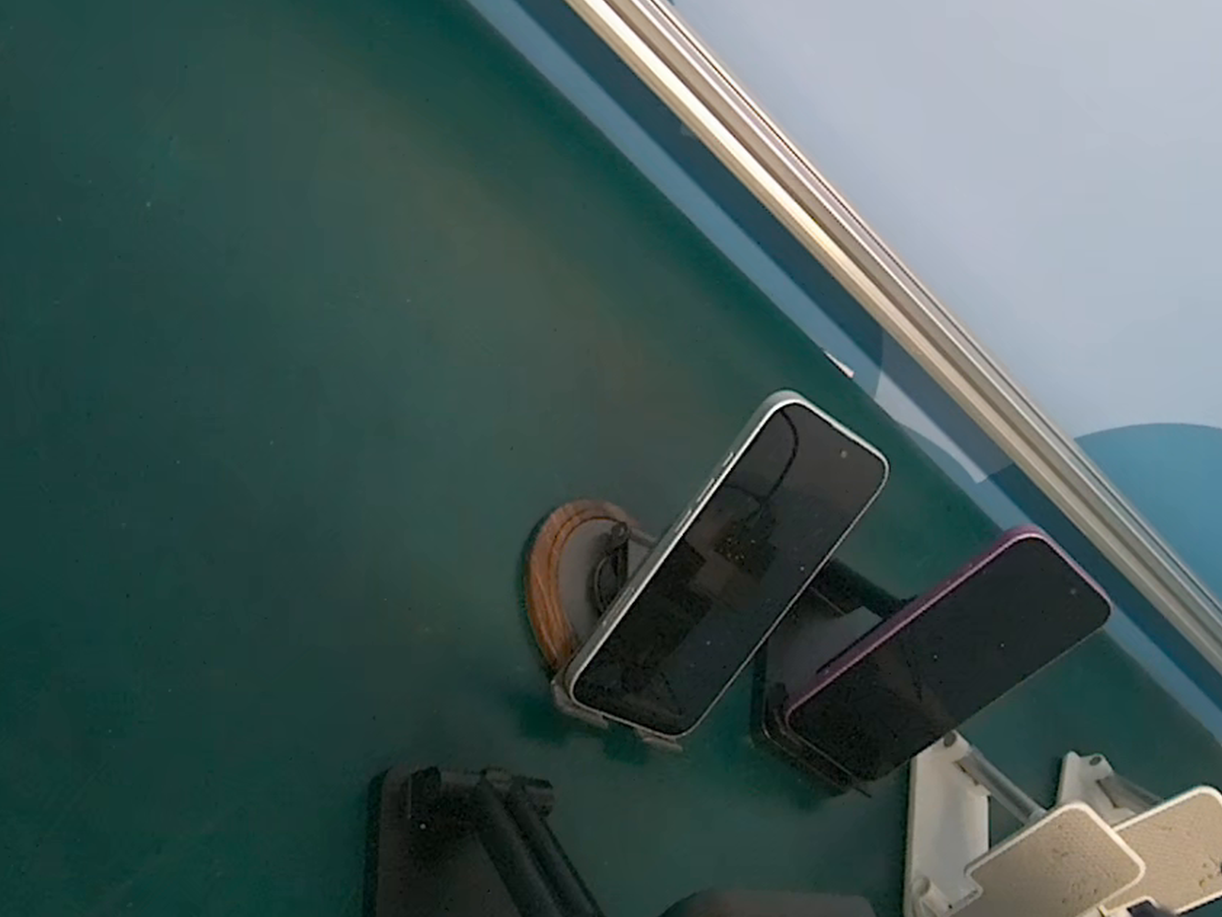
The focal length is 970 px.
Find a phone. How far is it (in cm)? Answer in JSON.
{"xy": [696, 608], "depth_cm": 37.9}
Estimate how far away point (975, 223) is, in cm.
59.8
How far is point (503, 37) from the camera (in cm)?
55.8
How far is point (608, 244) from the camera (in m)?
0.540
